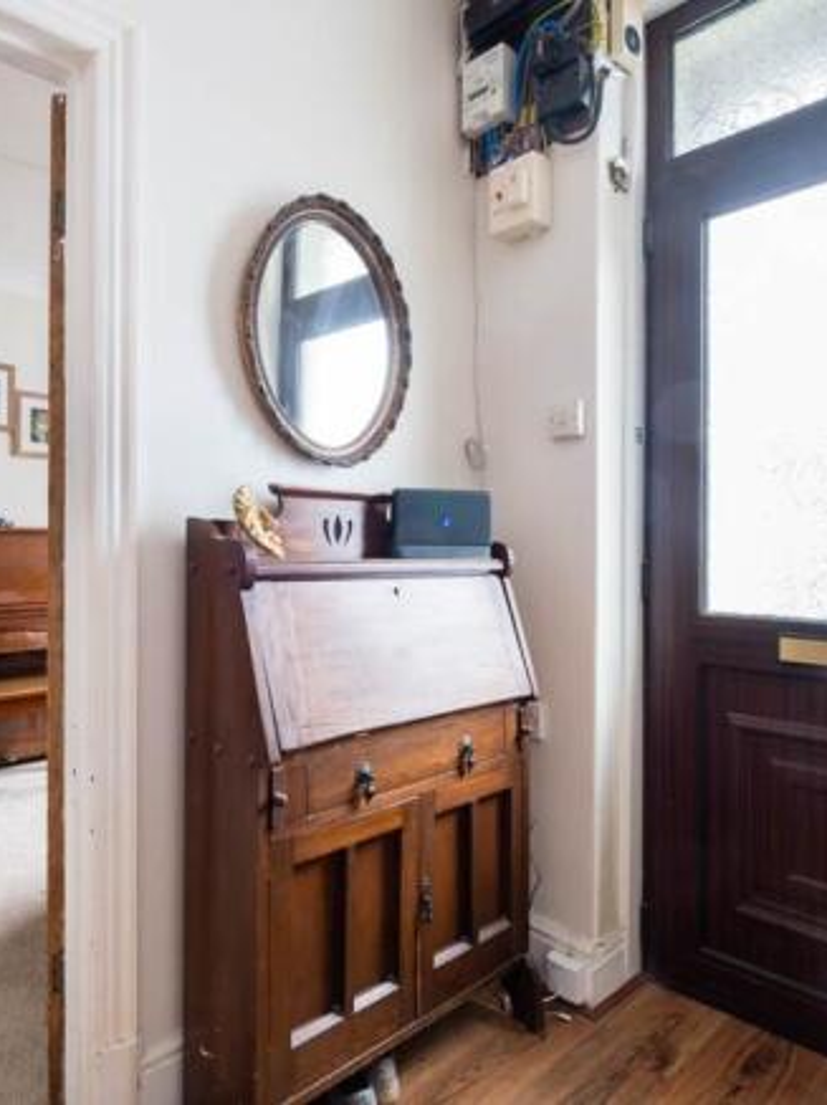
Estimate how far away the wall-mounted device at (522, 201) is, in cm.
180.2
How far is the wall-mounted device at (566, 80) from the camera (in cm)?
169.7
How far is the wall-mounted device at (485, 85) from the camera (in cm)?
183.5
